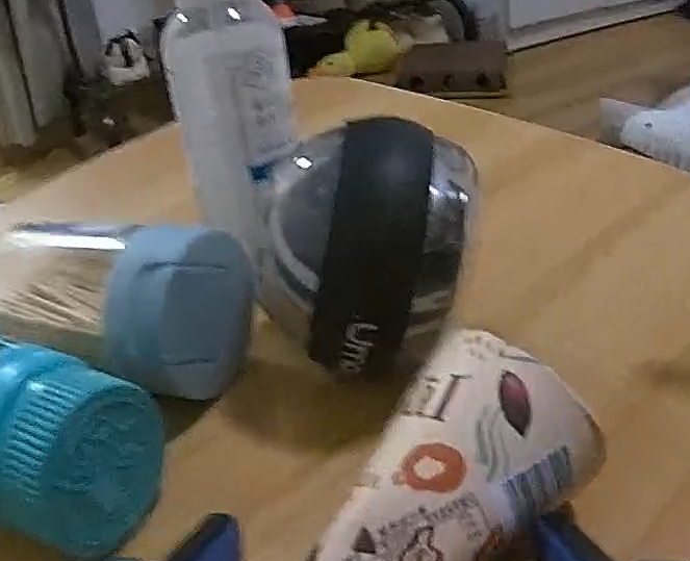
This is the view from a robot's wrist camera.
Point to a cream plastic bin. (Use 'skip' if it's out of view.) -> skip
distance from camera to the teal-capped bottle @ (4, 419)? Give it in mm. (Use 'skip' if it's out of view.) -> About 163mm
upright spray bottle visible? (Y/N) -> Y
Which lies at a shorter distance from the camera: the printed paper cone @ (411, 533) or the point at (192, 110)? (Use 'skip' if it's out of view.) -> The printed paper cone @ (411, 533)
What's the camera's distance to the blue-lidded jar @ (118, 301)? Give it in mm. (Use 'skip' if it's out of view.) -> About 199mm
